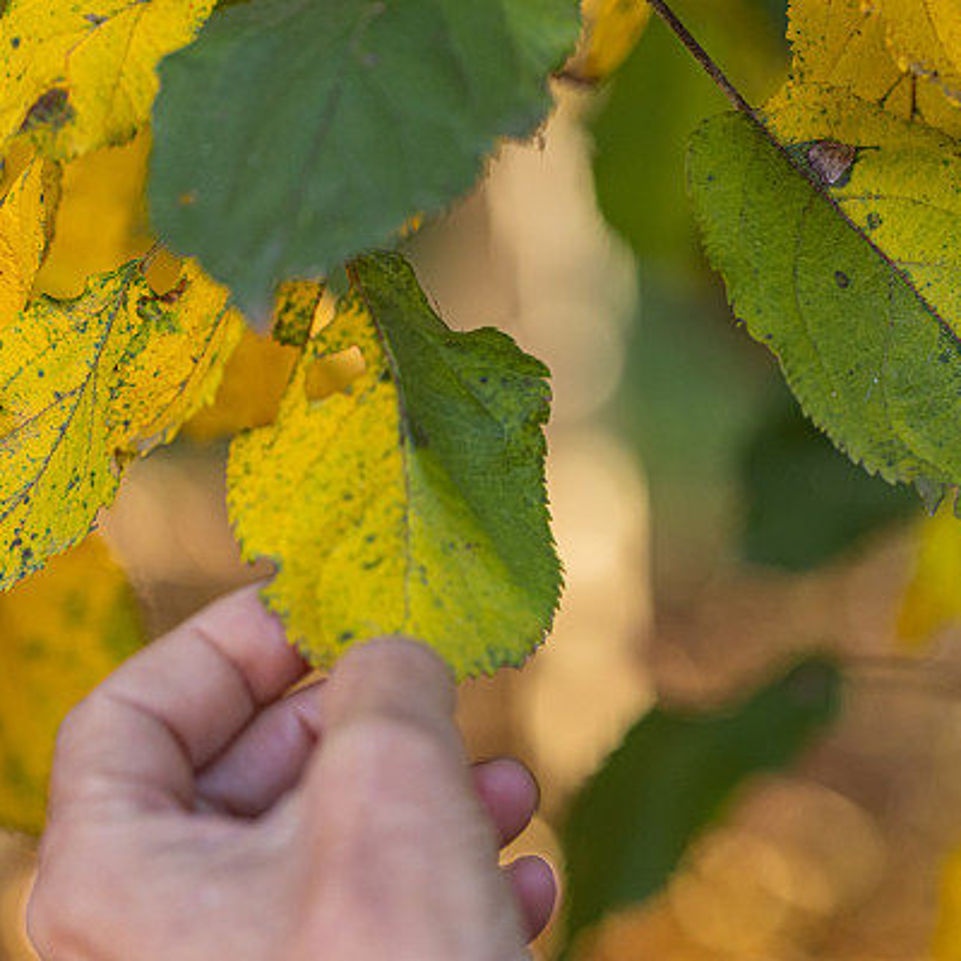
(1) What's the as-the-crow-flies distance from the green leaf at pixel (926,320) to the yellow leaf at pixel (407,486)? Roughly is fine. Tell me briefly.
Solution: Close to 3 inches.
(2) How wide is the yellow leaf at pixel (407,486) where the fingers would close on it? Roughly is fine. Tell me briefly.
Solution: I'd say 2 inches.
